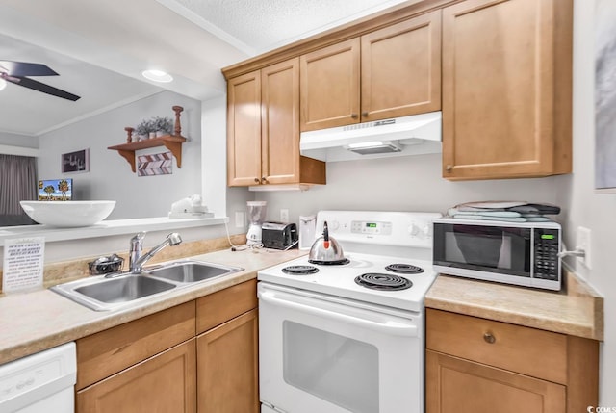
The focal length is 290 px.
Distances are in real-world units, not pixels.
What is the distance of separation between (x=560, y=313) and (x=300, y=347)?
104cm

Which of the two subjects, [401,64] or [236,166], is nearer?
[401,64]

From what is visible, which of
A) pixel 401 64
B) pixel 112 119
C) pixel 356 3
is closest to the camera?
pixel 401 64

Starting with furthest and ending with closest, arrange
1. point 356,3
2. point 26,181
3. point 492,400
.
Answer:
point 26,181
point 356,3
point 492,400

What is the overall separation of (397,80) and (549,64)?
0.62 m

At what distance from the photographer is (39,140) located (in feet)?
17.7

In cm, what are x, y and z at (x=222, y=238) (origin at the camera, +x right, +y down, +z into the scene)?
(-64, 24, 216)

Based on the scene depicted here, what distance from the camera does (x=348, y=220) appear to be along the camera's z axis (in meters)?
1.92

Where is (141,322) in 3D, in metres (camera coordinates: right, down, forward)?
(-0.61, 0.43, 1.05)

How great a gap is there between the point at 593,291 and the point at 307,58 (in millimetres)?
1743

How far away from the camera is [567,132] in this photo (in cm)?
117

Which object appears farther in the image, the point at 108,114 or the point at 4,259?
the point at 108,114

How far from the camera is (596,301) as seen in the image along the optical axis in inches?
32.5

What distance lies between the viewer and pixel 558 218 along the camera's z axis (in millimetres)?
1377

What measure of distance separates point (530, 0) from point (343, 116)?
3.06 ft

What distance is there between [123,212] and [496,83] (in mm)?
3943

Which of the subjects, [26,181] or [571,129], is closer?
[571,129]

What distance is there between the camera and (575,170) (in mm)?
1134

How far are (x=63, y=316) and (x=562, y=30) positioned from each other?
215cm

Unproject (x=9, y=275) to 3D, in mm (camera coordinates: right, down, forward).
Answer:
(-1213, 281, 1160)

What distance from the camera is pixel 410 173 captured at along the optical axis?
178cm

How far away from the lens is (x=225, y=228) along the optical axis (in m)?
2.19

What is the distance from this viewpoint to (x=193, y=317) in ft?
4.05
